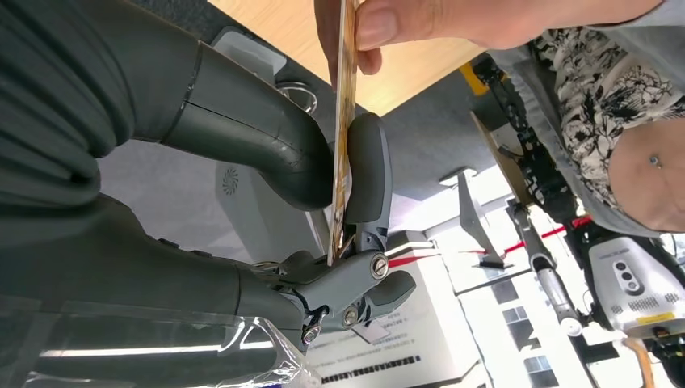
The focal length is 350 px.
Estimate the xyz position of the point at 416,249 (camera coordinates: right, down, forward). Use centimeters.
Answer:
(115.5, 79.8, 538.6)

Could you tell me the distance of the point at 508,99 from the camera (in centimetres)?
176.2

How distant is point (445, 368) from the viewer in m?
4.830

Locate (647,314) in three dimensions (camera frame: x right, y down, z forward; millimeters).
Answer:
(1171, 446, 1320)

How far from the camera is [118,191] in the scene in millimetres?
2019

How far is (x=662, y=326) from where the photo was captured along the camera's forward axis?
1.308 metres

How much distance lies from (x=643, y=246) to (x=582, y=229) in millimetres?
253

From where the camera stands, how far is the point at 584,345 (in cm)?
464.9

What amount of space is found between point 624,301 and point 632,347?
185 millimetres

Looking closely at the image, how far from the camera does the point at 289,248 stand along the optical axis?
1.073 meters

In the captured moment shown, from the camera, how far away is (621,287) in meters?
1.374

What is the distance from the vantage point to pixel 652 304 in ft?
4.304

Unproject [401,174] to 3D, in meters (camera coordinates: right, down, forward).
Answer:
(0.531, -0.211, 3.123)

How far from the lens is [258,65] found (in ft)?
4.368
